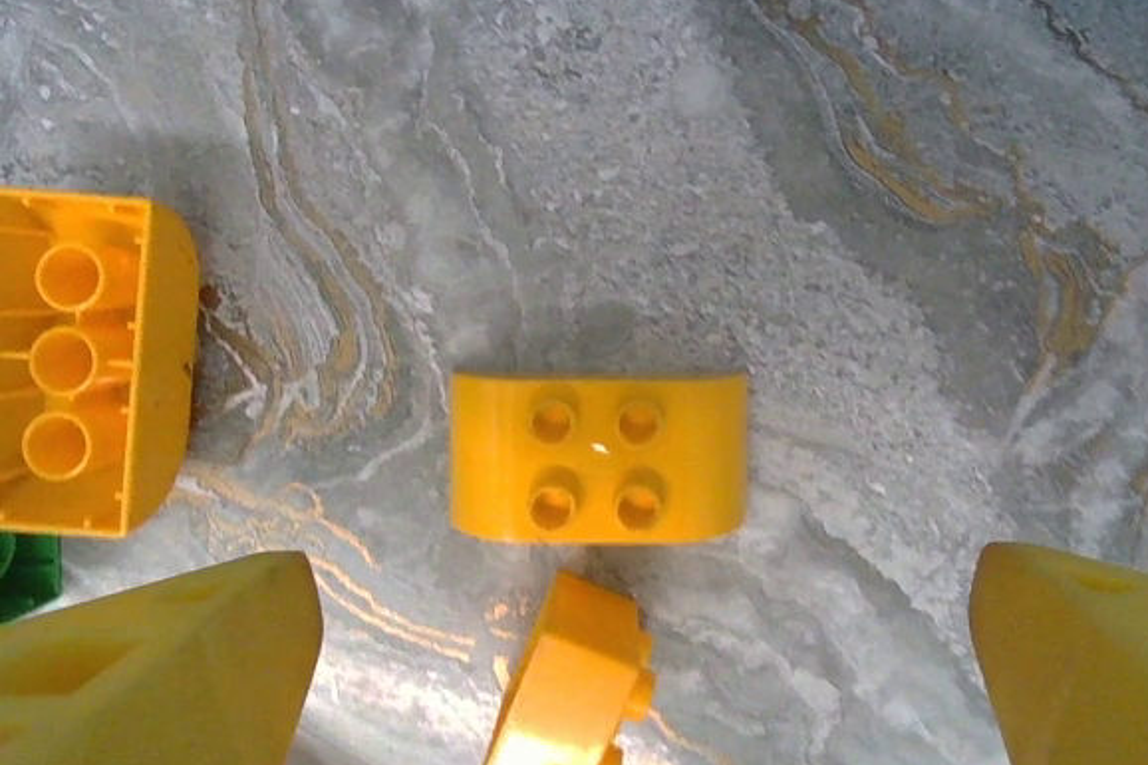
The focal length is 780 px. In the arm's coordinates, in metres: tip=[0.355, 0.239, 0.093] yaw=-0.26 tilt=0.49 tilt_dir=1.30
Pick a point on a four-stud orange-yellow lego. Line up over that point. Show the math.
Four-stud orange-yellow lego: at (598, 452)
Where the gripper would land: (644, 494)
Gap right in the image ~ -0.008 m
Gap up in the image ~ 0.008 m
Image right, in the arm's axes = (cos(yaw), sin(yaw)) = (cos(-0.26), sin(-0.26)) = (0.966, -0.257)
Image up, in the arm's axes = (-sin(yaw), cos(yaw)) = (0.257, 0.966)
Move = gap right * image right + gap up * image up = -0.008 * (0.966, -0.257) + 0.008 * (0.257, 0.966) = (-0.006, 0.010) m
Target = tip + move = (0.355, 0.239) + (-0.006, 0.010) = (0.349, 0.249) m
Length of the move = sqrt((-0.006)**2 + 0.010**2) = 0.012 m
Lined up already (within 0.02 m)? 0.012 < 0.02, so yes
